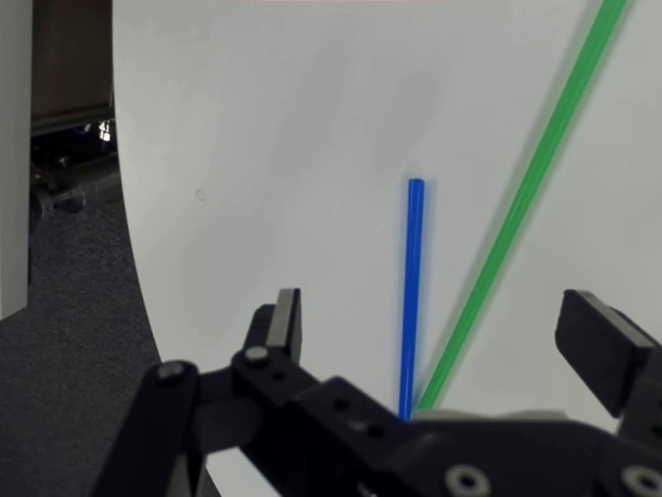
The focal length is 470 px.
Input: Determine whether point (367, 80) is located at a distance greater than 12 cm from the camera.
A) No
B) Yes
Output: B
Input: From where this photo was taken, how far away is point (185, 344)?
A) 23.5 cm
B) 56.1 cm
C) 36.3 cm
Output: C
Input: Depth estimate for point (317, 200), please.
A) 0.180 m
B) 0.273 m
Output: B
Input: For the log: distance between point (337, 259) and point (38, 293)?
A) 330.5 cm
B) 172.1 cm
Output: B
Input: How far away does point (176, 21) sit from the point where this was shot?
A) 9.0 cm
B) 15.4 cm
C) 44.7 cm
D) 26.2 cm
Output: D
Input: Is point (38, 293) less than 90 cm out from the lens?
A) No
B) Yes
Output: A
